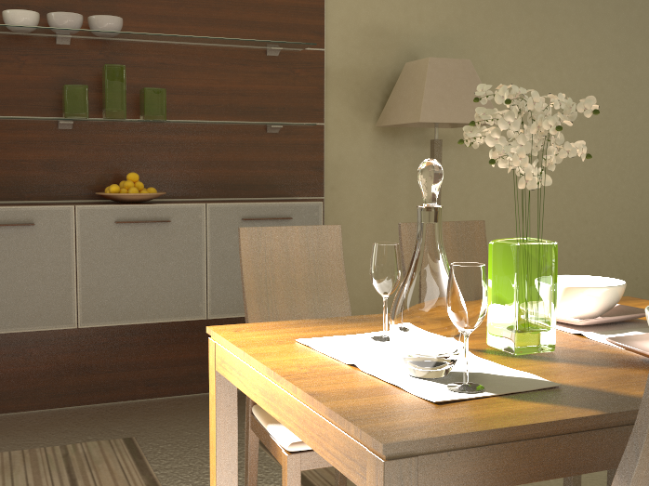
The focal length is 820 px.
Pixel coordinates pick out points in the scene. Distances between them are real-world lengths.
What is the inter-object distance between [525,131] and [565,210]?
3577mm

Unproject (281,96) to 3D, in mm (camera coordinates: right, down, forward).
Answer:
(-233, -791, 4432)

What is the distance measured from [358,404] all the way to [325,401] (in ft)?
0.19

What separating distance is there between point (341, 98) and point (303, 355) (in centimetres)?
299

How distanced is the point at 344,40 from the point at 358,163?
2.25 feet

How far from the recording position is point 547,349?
186cm

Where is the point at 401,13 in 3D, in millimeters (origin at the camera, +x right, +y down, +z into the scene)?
(437, -1313, 4724)

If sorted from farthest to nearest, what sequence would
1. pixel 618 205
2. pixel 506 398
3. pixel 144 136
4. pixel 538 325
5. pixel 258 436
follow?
pixel 618 205 → pixel 144 136 → pixel 258 436 → pixel 538 325 → pixel 506 398

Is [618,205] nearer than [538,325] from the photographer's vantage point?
No

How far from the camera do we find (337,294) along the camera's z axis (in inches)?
106

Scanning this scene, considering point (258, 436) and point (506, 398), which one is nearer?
point (506, 398)

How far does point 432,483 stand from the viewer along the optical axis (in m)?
1.29

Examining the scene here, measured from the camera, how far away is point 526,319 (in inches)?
72.3

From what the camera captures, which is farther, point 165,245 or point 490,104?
point 490,104

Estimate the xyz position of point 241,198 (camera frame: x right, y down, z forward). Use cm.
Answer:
(-45, -24, 439)

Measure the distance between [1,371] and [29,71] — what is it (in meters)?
1.46

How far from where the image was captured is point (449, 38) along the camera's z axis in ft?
15.9

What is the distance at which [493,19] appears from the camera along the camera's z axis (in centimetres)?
497

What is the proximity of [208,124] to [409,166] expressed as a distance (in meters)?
1.30

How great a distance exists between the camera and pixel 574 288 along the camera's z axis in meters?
2.14

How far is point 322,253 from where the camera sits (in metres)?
2.71

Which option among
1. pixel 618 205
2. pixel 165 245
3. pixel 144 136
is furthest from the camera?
pixel 618 205

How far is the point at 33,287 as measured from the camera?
3.68m
